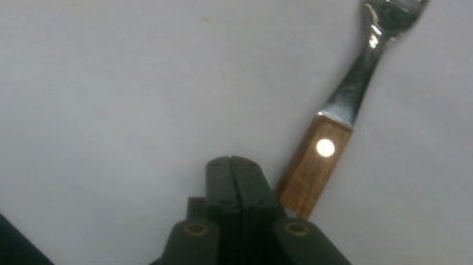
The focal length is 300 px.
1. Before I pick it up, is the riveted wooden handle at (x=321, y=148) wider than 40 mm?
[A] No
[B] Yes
A
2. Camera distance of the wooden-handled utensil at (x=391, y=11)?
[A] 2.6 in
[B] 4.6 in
B
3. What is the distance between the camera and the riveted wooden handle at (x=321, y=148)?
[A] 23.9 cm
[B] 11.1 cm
B
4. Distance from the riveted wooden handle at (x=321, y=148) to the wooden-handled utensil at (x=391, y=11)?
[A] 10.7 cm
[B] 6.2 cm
B
